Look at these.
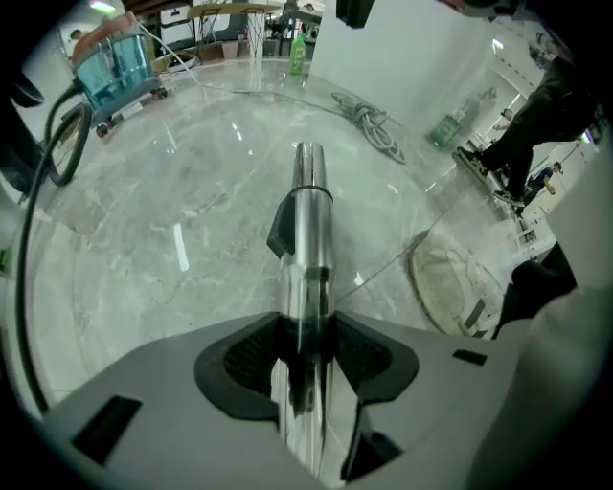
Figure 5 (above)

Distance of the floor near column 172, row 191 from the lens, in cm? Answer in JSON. {"value_cm": 14.8}
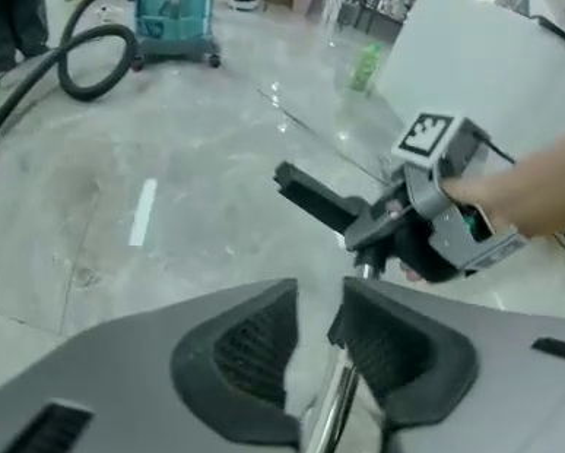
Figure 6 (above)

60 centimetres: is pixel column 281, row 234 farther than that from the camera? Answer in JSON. {"value": false}
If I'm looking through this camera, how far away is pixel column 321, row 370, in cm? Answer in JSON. {"value_cm": 32.3}
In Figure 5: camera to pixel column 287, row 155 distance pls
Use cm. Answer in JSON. {"value_cm": 20.4}
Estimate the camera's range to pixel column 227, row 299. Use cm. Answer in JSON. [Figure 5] {"value_cm": 12.2}
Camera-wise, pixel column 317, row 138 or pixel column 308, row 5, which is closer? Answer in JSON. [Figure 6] {"value": "pixel column 317, row 138"}
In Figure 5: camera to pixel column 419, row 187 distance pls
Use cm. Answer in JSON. {"value_cm": 25.3}
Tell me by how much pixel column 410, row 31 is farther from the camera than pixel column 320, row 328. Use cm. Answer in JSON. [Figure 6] {"value_cm": 28.8}
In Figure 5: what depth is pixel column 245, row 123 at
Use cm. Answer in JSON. {"value_cm": 22.6}
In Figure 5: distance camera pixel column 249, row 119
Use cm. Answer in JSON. {"value_cm": 23.5}
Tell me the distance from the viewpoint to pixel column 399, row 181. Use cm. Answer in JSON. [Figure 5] {"value_cm": 24.1}
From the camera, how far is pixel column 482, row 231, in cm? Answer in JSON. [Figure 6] {"value_cm": 14.5}
